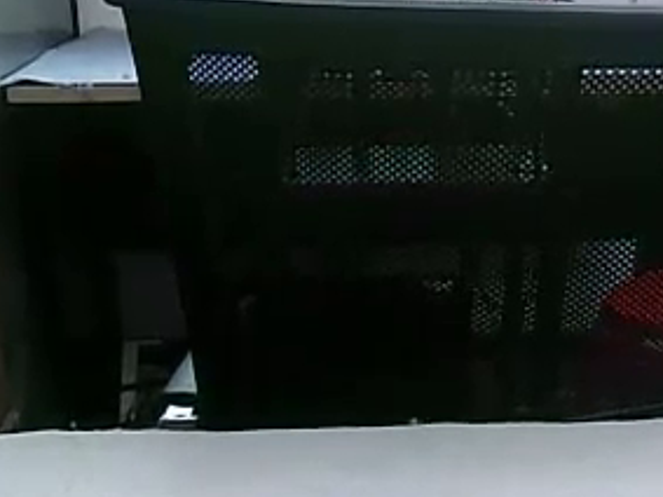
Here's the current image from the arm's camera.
For this image, determine the depth of the point at column 268, row 371. (Unit: inches) Number only.
Answer: 26.7
What's the length of the vector from the point at column 66, row 33 to the point at column 294, row 169? (Unit: inches) Number only.
Answer: 57.0
Of the point at column 643, row 362 and the point at column 441, row 460, which has the smaller depth?
Answer: point at column 441, row 460
Please tell me the depth of the point at column 364, row 137 as seen from the camera. (Unit: inches) Number only.
Answer: 22.0
Check whether the point at column 392, row 31 lies at a greater depth than the point at column 66, row 33. Reply YES or NO.
Answer: NO
what depth is the point at column 294, row 169 at
(Unit: inches) Number only.
Answer: 22.9
